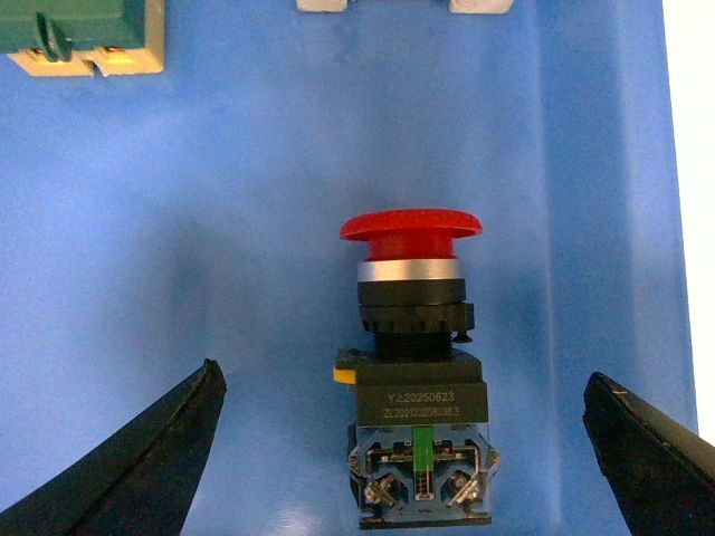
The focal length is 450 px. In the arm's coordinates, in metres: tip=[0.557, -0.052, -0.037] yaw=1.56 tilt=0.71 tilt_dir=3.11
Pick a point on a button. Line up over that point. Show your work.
Button: at (411, 369)
Where the gripper would land: (393, 367)
Offset right in the picture ≈ 0.004 m
Offset up in the picture ≈ 0.000 m
Picture right, in the arm's axes = (cos(yaw), sin(yaw)) = (cos(1.56), sin(1.56)) = (0.011, 1.000)
Picture up, in the arm's axes = (-sin(yaw), cos(yaw)) = (-1.000, 0.011)
Move = offset right * picture right + offset up * picture up = 0.004 * (0.011, 1.000) + 0.000 * (-1.000, 0.011) = (0.000, 0.004) m
New position = tip + move = (0.557, -0.052) + (0.000, 0.004) = (0.557, -0.048) m
Distance to move = sqrt(0.000^2 + 0.004^2) = 0.004 m
Lined up already (within 0.02 m)? 0.004 < 0.02, so yes
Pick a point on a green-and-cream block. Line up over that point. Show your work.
Green-and-cream block: at (78, 34)
Where the gripper would land: (393, 367)
Offset right in the picture ≈ -0.089 m
Offset up in the picture ≈ 0.089 m
Picture right, in the arm's axes = (cos(yaw), sin(yaw)) = (cos(1.56), sin(1.56)) = (0.011, 1.000)
Picture up, in the arm's axes = (-sin(yaw), cos(yaw)) = (-1.000, 0.011)
Move = offset right * picture right + offset up * picture up = -0.089 * (0.011, 1.000) + 0.089 * (-1.000, 0.011) = (-0.090, -0.088) m
New position = tip + move = (0.557, -0.052) + (-0.090, -0.088) = (0.467, -0.140) m
Distance to move = sqrt((-0.090)^2 + (-0.088)^2) = 0.126 m
Lined up already (within 0.02 m)? 0.126 >= 0.02, so no
